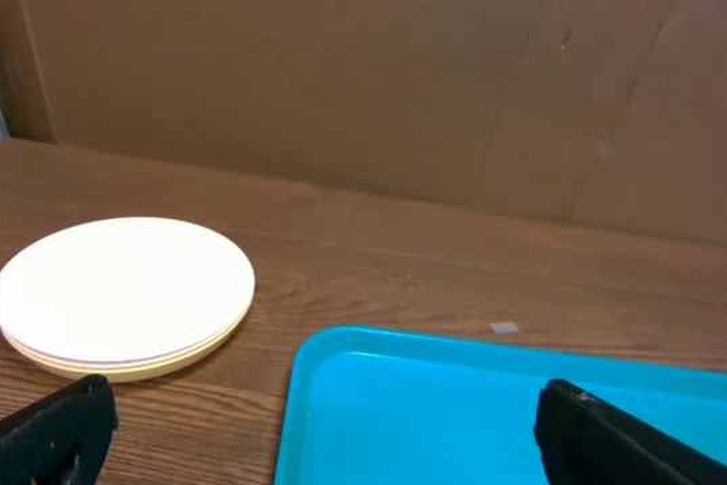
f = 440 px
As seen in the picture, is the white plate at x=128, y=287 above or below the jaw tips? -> In the picture, the white plate at x=128, y=287 is above the jaw tips.
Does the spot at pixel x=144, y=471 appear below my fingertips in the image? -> Yes.
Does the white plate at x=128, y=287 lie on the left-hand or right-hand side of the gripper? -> Should be left.
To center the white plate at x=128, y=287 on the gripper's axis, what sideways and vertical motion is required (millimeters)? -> Move the gripper 167 millimeters left and 123 millimeters down.
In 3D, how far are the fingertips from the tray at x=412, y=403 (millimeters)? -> I estimate 234 millimeters.
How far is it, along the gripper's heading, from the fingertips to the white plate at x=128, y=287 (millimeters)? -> It's 244 millimeters.
